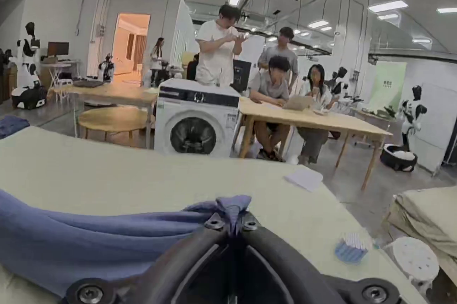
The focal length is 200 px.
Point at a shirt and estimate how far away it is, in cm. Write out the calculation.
Location: (261, 83)
Opposite edges: (253, 78), (288, 90)
Span in pixels = sqrt((288 - 253)**2 + (90 - 78)**2) = 37 px
True span ~ 43.4 cm
Distance from the camera = focal length * true span / span in pixels = 200 * 43.4 / 37 = 234.6 cm
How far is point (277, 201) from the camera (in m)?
0.725
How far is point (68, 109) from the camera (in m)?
2.829
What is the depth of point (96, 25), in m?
4.612
